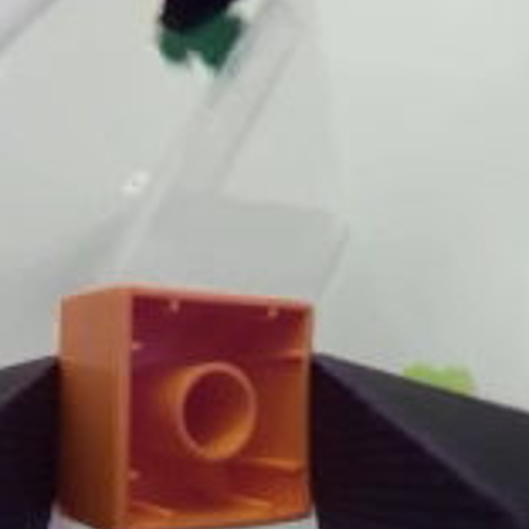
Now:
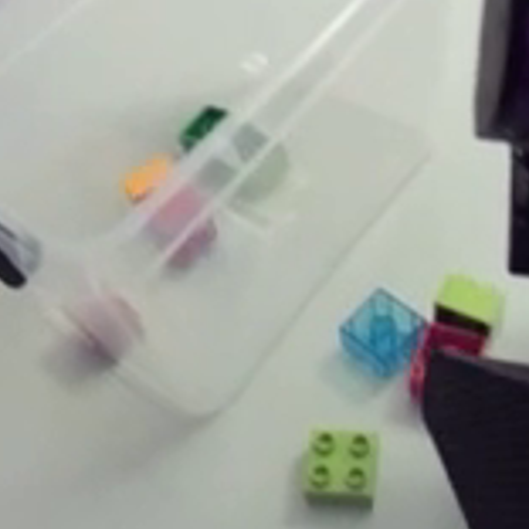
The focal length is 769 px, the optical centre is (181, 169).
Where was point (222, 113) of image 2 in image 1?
[107, 249]
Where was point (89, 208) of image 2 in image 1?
out of view
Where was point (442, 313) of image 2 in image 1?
hidden
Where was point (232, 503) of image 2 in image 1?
out of view
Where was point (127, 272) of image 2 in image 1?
hidden
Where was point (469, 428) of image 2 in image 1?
on the gripper
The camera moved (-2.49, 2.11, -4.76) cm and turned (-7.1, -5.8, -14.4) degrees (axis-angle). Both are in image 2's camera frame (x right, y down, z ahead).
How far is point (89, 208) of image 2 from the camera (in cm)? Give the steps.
Match in image 1: out of view, so can't triangulate
Depth ≈ 45.9 cm
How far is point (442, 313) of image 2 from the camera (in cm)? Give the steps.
Match in image 1: hidden, so can't triangulate
Depth ≈ 35.9 cm
